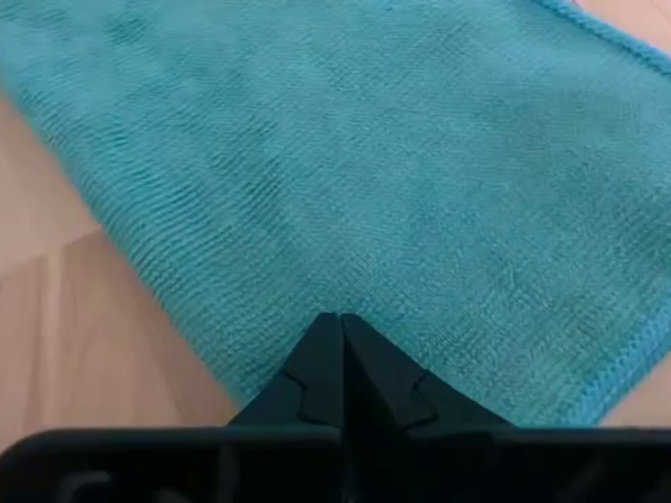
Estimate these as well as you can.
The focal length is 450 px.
Q1. Estimate how far from the lens point (59, 299) is.
A1. 10.8 centimeters

Q2. How far off is point (97, 28) from whoever took this picture?
A2. 13.2 centimeters

Q3. please estimate depth for point (334, 391)
A3. 6.8 centimeters

Q4. How far off is point (369, 239) from point (59, 299)?
A4. 7.9 centimeters

Q5. Find the distance between point (369, 239) and the camera.
A5. 11.5 centimeters

Q6. how far apart point (383, 192) and point (97, 28)
A6. 10.0 centimeters

Q7. Point (201, 386) — depth?
A7. 10.4 centimeters

